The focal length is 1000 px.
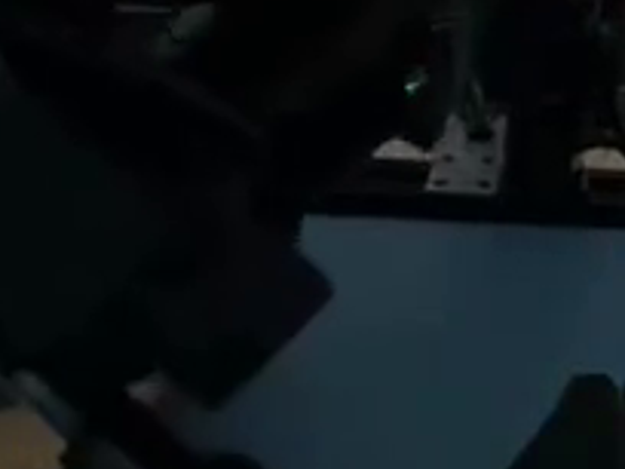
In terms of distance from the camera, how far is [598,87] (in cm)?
65.7

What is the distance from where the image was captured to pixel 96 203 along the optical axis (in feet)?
0.593

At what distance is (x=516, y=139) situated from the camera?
68.4cm

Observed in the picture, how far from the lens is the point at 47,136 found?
18.0 centimetres

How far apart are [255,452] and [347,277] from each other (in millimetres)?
179

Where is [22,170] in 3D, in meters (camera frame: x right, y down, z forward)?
(-0.047, -0.011, 0.181)

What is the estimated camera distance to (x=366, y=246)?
0.654 m

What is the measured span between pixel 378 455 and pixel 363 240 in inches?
9.28

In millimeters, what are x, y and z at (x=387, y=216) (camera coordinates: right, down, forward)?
(54, -13, 701)

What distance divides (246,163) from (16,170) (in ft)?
0.145

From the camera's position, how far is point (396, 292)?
1.938 ft

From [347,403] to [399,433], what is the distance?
37 mm

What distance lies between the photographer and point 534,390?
18.95 inches

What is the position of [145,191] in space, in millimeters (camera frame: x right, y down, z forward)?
(-27, -7, 182)

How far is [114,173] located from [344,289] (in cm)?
42.2

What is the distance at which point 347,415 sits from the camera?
47.4cm

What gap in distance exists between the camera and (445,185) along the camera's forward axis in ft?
2.329
